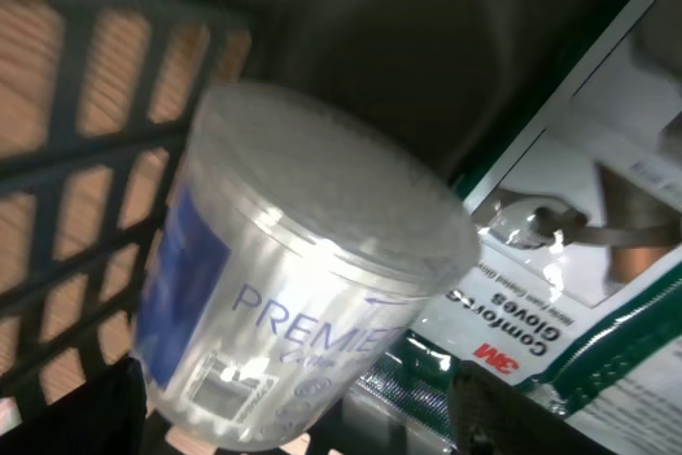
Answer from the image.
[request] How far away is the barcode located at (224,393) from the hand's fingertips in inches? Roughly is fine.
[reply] 1 inch
